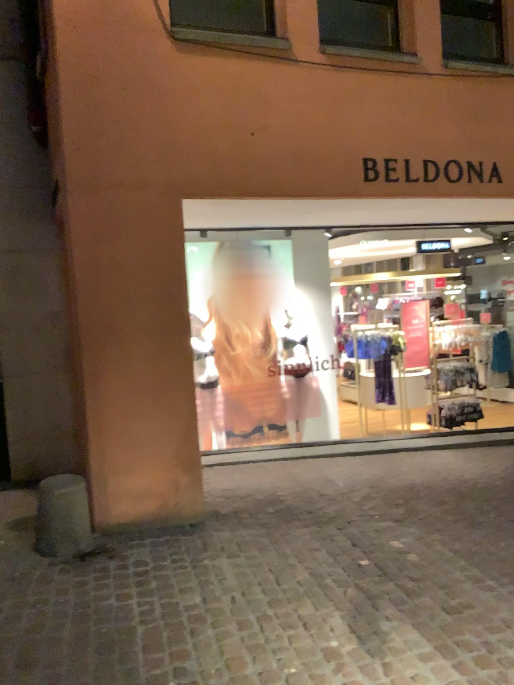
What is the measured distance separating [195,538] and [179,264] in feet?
5.79

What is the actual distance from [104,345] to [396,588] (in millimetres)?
2220

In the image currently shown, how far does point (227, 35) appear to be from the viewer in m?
3.87

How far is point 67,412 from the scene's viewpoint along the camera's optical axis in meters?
4.75

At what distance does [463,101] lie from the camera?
4.64 metres

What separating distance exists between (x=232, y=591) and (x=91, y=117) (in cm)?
290

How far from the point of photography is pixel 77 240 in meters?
3.56

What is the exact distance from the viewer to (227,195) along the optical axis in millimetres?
3936

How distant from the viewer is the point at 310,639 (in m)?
2.55

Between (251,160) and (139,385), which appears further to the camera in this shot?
(251,160)

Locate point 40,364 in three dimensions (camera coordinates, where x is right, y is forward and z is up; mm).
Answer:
(-1761, 4676, -236)

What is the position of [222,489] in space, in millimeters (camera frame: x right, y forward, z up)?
(-266, 4527, -1223)

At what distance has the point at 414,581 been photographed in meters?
3.12

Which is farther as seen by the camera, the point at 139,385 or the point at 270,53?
the point at 270,53

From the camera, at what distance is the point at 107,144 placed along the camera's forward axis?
3.62 m

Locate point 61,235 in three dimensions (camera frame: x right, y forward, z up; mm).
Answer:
(-1241, 3658, 636)

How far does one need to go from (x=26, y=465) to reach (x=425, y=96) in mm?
4382

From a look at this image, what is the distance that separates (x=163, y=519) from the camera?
3.82 m

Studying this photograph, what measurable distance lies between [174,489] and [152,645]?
56.0 inches

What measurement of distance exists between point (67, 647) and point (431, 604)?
174 centimetres

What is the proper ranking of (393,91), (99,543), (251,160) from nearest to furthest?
(99,543) < (251,160) < (393,91)

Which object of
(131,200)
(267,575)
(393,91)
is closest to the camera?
(267,575)
